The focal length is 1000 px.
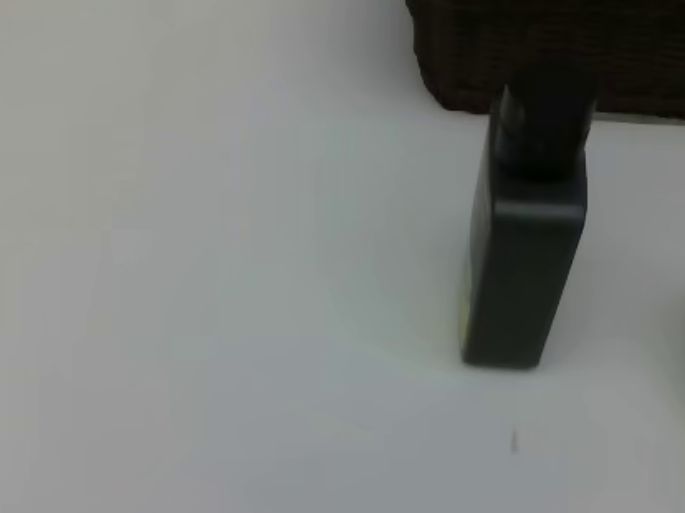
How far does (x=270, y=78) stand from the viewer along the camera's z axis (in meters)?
0.541

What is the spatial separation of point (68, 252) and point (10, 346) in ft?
0.180

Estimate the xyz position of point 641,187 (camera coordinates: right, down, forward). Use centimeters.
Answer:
(14.7, -3.3, 50.1)

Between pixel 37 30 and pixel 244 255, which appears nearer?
pixel 244 255

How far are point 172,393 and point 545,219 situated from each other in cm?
17.2

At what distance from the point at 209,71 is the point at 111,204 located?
10.2 cm

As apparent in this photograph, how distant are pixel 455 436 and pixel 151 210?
182 mm

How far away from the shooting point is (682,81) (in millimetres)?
501

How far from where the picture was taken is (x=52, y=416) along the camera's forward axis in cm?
41.0

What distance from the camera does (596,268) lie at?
46.9cm

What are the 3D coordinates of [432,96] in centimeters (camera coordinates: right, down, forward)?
(4.7, -8.4, 53.5)

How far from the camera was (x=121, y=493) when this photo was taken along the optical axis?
0.390 metres

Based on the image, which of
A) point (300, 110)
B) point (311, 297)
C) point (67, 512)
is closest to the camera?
point (67, 512)

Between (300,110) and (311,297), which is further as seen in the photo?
(300,110)

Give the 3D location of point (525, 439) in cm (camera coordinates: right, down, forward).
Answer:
(7.5, 7.5, 41.2)

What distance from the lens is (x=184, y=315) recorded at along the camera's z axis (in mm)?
444

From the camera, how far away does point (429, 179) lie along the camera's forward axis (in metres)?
0.500

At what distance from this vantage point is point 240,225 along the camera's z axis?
47.7 cm

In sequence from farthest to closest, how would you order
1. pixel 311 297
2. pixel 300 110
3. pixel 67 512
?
pixel 300 110 > pixel 311 297 > pixel 67 512

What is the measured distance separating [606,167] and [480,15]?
10.4 cm

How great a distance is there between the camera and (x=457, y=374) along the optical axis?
430mm

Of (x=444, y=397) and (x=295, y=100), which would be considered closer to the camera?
(x=444, y=397)
